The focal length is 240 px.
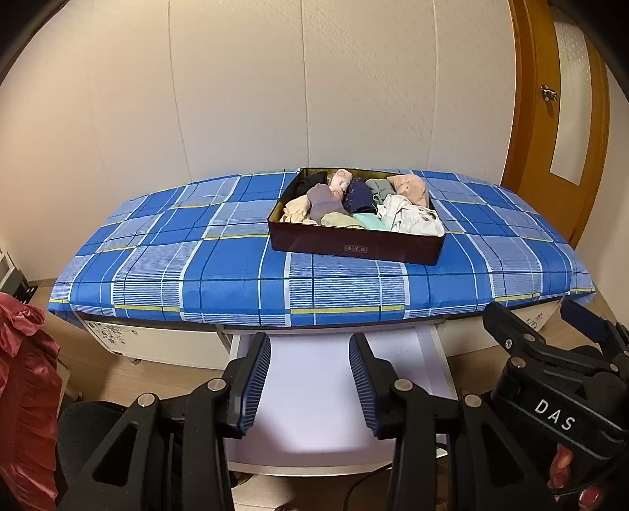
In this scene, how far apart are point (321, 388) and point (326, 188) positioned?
16.60 inches

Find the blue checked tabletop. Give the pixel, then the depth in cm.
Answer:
(177, 252), 43.0 cm

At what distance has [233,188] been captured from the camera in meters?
0.63

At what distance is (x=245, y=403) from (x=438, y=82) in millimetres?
898

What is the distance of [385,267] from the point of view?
1.210 ft

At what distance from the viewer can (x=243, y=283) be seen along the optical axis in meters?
0.37

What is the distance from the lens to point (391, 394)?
7.5 centimetres

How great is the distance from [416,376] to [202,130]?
36.29 inches

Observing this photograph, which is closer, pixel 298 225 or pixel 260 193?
pixel 298 225

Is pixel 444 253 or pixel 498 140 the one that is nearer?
pixel 444 253

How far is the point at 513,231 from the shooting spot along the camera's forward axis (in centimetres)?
45.0

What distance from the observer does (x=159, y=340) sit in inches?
20.86

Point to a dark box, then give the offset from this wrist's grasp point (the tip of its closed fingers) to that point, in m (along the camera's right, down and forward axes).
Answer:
(354, 246), offset (0.069, -0.077, 0.241)

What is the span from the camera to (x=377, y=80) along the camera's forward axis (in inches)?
21.11

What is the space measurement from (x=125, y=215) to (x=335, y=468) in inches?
34.72

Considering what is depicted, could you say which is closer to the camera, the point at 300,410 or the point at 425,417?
the point at 425,417

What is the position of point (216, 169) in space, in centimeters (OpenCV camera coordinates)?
(-30.8, -34.3, 71.1)

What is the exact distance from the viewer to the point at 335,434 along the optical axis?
0.42 meters

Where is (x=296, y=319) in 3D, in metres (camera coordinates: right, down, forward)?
(-0.020, 0.069, 0.366)
